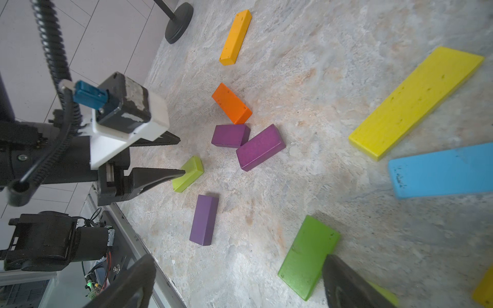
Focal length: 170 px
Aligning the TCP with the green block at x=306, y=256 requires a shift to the right.
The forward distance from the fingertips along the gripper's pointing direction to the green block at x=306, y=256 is 4.2 cm.
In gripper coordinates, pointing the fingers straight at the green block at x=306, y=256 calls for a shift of 6.0 cm to the right and 5.1 cm down.
